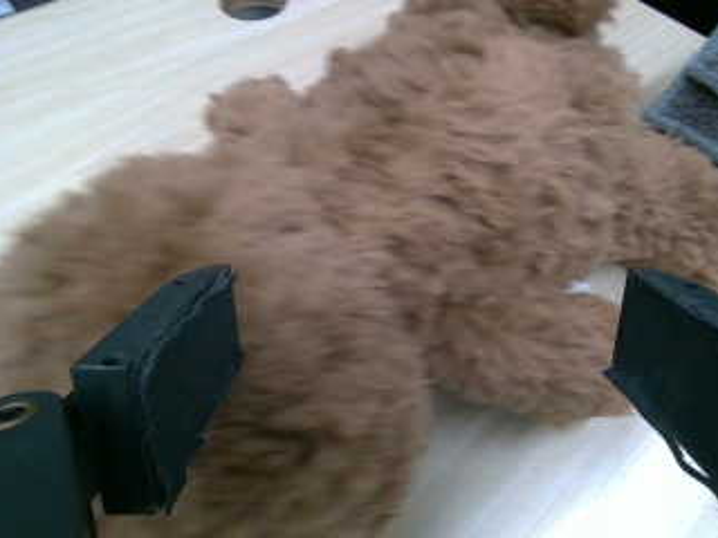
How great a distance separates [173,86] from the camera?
1.040 ft

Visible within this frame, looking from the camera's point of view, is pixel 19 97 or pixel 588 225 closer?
pixel 588 225

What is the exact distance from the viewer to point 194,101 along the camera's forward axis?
0.310 m

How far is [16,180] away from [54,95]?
0.070 metres

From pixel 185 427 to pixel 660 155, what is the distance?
0.733 feet

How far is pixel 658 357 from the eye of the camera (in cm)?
8.3

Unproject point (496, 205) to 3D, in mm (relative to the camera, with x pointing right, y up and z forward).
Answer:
(46, 21, 159)

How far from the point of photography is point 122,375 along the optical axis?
0.064 meters

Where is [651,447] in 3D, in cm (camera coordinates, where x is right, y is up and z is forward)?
(12.6, -7.7, 20.2)

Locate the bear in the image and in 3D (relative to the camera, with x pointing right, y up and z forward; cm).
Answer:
[445, 225], at (2.8, 1.4, 15.8)

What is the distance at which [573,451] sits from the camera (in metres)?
0.202

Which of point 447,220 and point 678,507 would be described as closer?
point 447,220

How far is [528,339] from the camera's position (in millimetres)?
177

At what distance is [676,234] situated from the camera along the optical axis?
0.715 ft

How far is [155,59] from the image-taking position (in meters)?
0.331

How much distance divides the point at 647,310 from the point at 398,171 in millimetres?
93

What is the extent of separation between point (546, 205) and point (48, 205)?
252 mm

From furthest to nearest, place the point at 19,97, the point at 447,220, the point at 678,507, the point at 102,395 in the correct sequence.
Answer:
the point at 19,97
the point at 678,507
the point at 447,220
the point at 102,395
